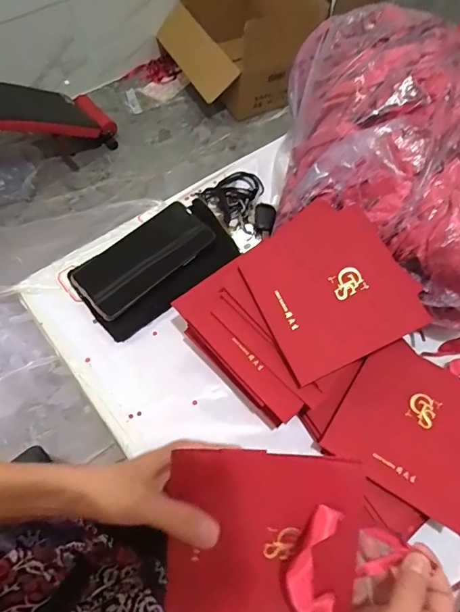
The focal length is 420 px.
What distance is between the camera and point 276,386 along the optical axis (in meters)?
0.400

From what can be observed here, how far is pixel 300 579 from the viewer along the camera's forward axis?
291 millimetres

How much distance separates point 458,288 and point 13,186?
163.6 cm

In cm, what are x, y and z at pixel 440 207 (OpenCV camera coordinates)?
(20.5, -9.7, 40.9)

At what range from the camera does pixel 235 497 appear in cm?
31.1

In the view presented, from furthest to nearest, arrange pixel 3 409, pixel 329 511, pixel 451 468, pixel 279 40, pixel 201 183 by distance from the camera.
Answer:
pixel 279 40 > pixel 3 409 > pixel 201 183 > pixel 451 468 > pixel 329 511

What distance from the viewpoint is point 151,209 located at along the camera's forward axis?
22.50 inches

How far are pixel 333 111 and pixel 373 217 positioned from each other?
0.446 ft

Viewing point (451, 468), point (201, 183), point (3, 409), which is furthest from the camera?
point (3, 409)

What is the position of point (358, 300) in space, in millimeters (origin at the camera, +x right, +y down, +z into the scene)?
(125, -5, 405)

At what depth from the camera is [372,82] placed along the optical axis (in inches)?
18.07

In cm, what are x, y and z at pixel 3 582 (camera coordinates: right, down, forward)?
(-20.1, 24.6, 37.1)

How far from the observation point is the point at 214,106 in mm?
1785

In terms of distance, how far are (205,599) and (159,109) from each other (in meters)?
1.810

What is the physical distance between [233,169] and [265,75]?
4.242ft

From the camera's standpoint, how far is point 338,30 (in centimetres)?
54.8

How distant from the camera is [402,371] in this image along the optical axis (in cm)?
43.6

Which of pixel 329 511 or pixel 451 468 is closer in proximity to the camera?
pixel 329 511

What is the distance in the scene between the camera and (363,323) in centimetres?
39.8

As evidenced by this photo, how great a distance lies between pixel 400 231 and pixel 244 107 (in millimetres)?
1539

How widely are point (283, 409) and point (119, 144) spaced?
155.9cm

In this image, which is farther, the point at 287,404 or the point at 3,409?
the point at 3,409

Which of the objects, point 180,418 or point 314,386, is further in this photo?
point 180,418
